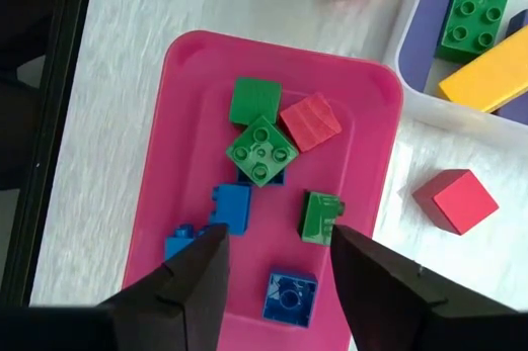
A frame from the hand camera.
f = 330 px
Query: If the camera were pointing due north, would the red cube near [454, 198] be west or east of the blue square block near [292, 286]?
Result: east
Query: In the camera's view, which way would the blue square block near [292, 286] need to slide to line up with the red cube near [454, 198]: left or right?
Result: right
Query: If the camera pans steadily, which direction, right or left, keeps the green brick near [460, 50] in view the longest?
Result: right
Query: If y grows downward from the top of the photo, does the red cube near [454, 198] have a bigger y than the green brick near [460, 50]?
Result: yes
